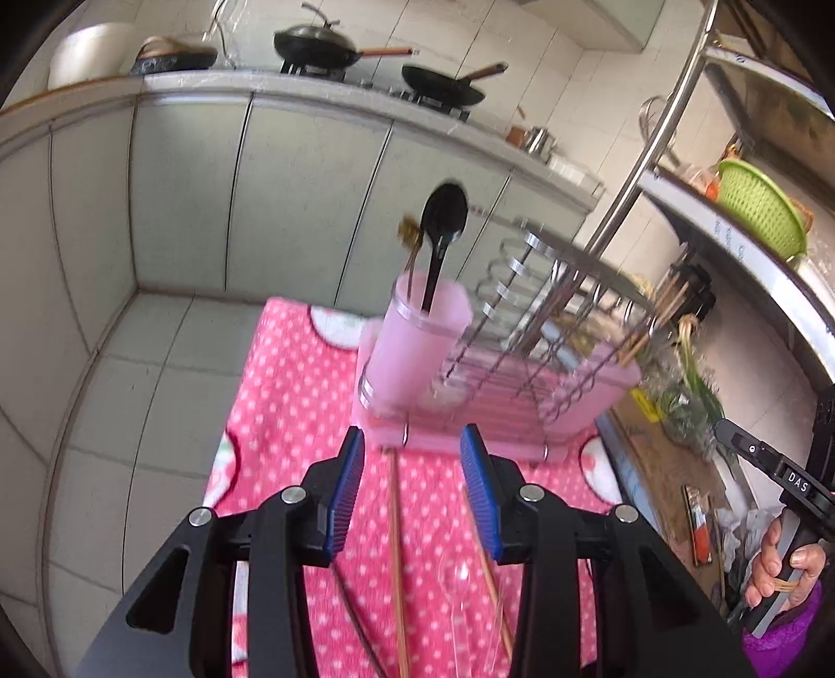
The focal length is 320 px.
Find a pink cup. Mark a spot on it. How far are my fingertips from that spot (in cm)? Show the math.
Where the fingertips would meet: pixel (414, 437), depth ≈ 13.1 cm
Pink cup: pixel (416, 342), depth ≈ 22.9 cm
Ahead = object depth - fingertip depth = 22.9 - 13.1 = 9.8 cm
Right of the fingertips ≈ 0.1 cm
Down from the fingertips ≈ -4.3 cm
Distance = √(ahead² + right² + down²) = √(9.8² + 0.1² + (-4.3)²) = 10.7 cm
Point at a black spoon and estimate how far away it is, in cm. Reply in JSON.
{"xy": [444, 210], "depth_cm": 22.2}
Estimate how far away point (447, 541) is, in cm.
26.5
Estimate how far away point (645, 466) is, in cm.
40.2
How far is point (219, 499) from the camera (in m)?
0.209
